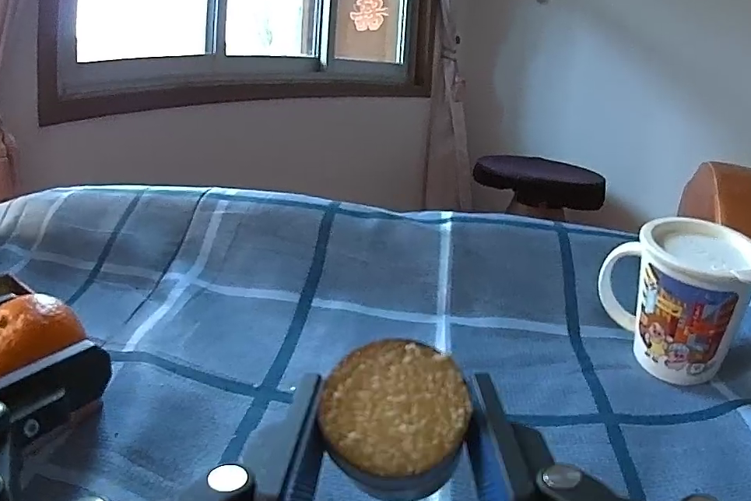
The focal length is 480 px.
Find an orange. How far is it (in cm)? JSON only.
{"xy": [25, 337], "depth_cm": 11.0}
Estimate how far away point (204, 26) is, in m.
1.37
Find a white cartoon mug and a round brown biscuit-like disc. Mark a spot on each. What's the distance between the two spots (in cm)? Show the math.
White cartoon mug: pixel (686, 302), depth ≈ 26.2 cm
Round brown biscuit-like disc: pixel (396, 407), depth ≈ 10.0 cm
Difference across the image ≈ 18.8 cm
Depth difference = 26.2 − 10.0 = 16.2 cm
Distance = √(difference across the image² + depth difference²) = √(18.8² + 16.2²) = 24.8 cm
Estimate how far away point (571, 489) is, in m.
0.07
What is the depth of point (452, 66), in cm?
231.3
